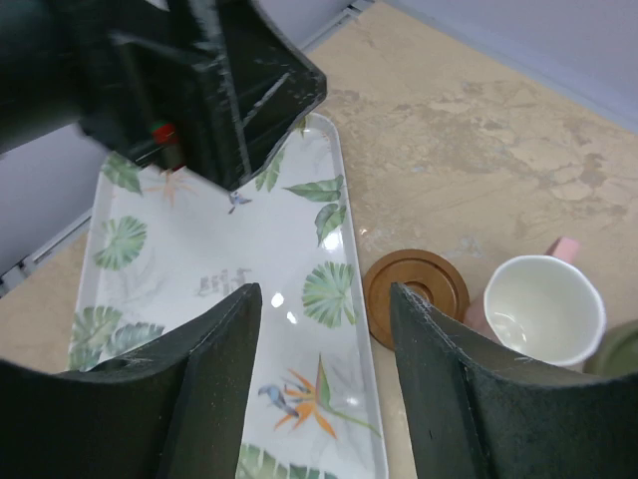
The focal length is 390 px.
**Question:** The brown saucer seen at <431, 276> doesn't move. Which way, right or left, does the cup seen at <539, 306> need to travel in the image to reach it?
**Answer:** Left.

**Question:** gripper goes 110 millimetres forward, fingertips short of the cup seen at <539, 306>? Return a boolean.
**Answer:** False

